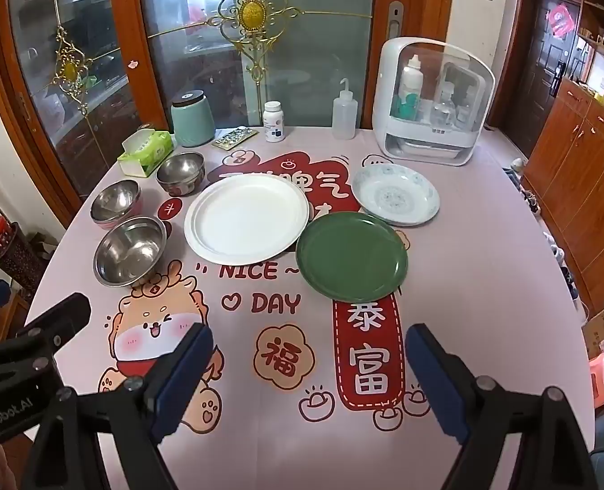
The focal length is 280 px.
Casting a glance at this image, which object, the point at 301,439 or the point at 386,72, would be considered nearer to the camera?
the point at 301,439

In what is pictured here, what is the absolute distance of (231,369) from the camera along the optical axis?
1.084 feet

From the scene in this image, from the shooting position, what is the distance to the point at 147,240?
455 millimetres

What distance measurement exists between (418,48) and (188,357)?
0.64 m

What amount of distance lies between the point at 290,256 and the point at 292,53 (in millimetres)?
542

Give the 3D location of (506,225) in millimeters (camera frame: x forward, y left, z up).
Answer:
(485, -451, 46)

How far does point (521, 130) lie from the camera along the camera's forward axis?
82.18 inches

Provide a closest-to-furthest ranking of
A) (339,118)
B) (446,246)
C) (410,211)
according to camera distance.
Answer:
1. (446,246)
2. (410,211)
3. (339,118)

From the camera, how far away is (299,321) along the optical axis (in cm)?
37.4

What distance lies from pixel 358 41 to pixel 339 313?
653mm

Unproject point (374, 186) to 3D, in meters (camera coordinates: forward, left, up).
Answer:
(0.539, -0.147, 0.119)

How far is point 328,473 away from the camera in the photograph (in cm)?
24.3

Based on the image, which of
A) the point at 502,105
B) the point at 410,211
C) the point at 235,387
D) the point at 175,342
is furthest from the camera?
the point at 502,105

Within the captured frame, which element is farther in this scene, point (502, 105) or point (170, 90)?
point (502, 105)

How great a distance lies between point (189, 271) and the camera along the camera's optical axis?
42.8 cm

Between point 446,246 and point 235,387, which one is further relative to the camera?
point 446,246

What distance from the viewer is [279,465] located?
25.1 centimetres

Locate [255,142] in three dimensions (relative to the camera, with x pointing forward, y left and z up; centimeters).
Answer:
(67.2, 12.1, 26.8)

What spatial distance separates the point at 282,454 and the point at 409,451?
159mm

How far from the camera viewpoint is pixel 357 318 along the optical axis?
1.234 ft

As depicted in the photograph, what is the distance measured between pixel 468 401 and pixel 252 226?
45.1cm

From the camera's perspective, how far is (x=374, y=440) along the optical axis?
268 millimetres

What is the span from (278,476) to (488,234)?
1.837 ft
